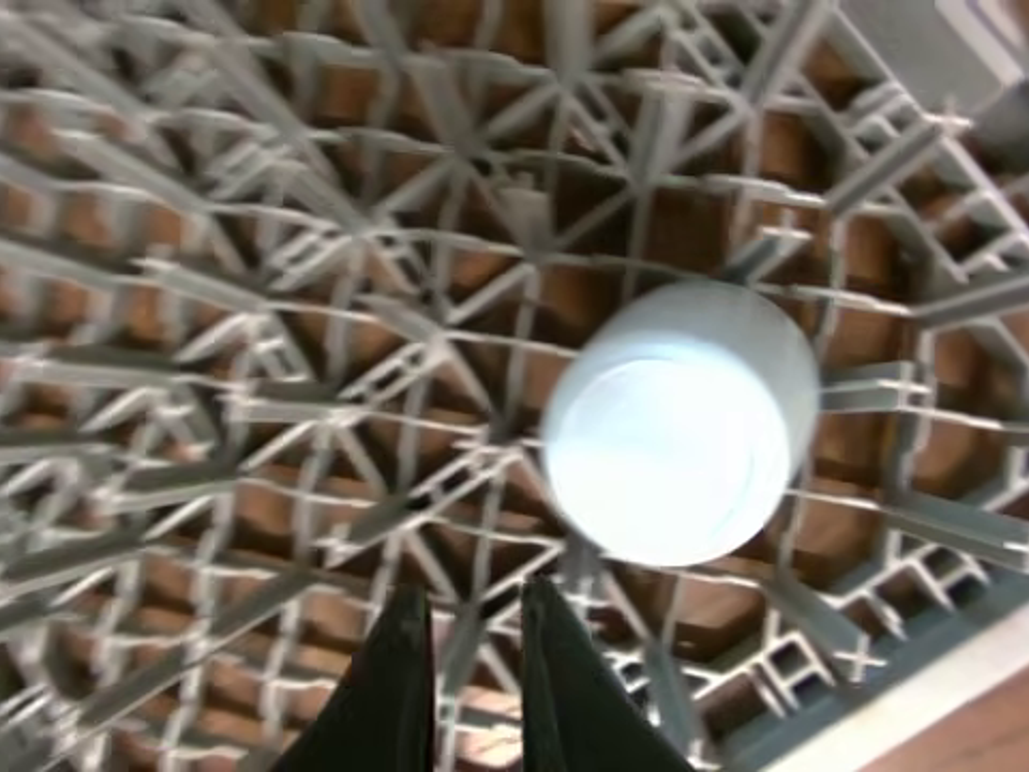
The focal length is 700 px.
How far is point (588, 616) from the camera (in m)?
0.283
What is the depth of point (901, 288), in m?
0.274
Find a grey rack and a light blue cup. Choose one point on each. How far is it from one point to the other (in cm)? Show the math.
Grey rack: at (127, 258), depth ≈ 31.1 cm
Light blue cup: at (680, 421), depth ≈ 15.8 cm
Gap across the image ≈ 21.4 cm
Depth gap = 31.1 - 15.8 = 15.3 cm
Straight-line distance = √(gap across the image² + depth gap²) = √(21.4² + 15.3²) = 26.3 cm
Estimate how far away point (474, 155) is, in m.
0.286
